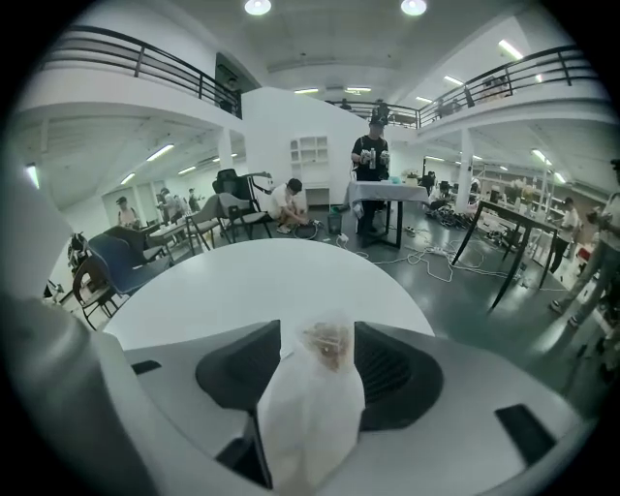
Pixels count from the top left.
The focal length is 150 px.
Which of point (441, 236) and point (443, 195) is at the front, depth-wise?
point (441, 236)
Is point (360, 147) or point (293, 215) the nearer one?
point (360, 147)
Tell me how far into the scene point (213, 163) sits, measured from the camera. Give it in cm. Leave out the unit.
497
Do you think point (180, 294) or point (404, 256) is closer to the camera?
point (180, 294)
